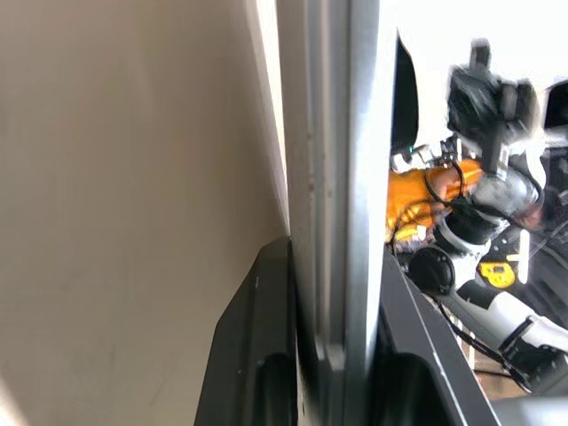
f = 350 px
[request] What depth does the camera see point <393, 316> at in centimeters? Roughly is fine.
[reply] 7 cm
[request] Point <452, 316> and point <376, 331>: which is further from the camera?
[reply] Point <452, 316>
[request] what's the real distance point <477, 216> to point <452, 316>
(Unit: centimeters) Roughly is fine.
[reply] 13 cm
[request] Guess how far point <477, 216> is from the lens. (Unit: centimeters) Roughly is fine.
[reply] 42 cm
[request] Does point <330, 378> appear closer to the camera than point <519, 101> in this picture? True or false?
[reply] True
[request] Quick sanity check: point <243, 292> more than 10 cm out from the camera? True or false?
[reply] False
